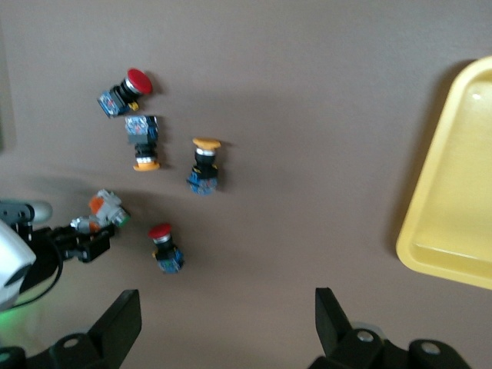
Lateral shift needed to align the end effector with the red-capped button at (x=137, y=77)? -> About 13.8cm left, I think.
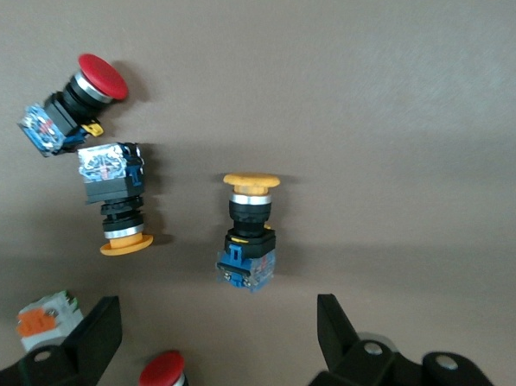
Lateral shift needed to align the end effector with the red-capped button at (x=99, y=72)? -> About 8.4cm left, I think.
